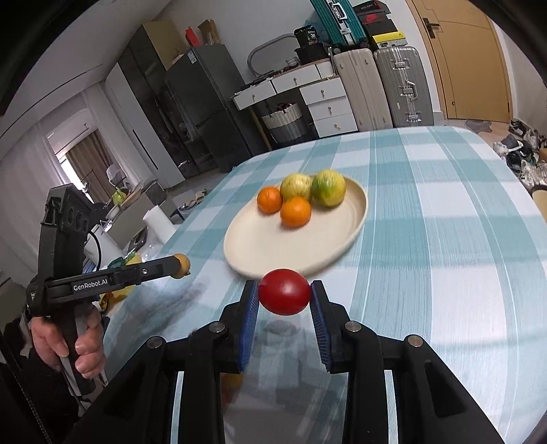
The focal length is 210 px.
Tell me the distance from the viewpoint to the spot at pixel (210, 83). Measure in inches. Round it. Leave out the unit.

61

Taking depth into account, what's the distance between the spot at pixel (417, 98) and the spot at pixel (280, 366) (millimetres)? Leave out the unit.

2036

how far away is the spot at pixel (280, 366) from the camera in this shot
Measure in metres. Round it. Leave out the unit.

0.16

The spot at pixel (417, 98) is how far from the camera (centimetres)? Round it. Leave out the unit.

123

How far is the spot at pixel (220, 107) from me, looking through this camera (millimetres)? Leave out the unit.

1729

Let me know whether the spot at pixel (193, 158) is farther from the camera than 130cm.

yep

